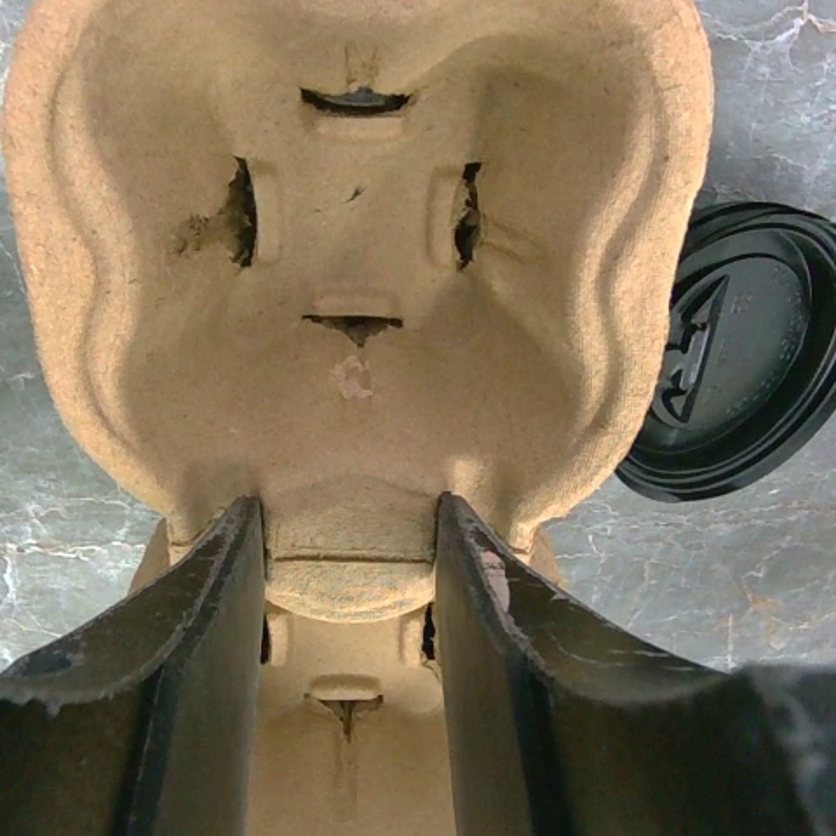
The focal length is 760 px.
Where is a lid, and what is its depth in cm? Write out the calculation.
Pixel: (775, 291)
Edges: (717, 495), (801, 211)
Size in pixels = sqrt((801 - 717)^2 + (495 - 211)^2) = 296 px
True size: about 9.1 cm
Distance = focal length * true size / size in pixels = 760 * 9.1 / 296 = 23.4 cm
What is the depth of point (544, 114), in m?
0.127
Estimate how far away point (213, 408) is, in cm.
14.4
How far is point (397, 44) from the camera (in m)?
0.120
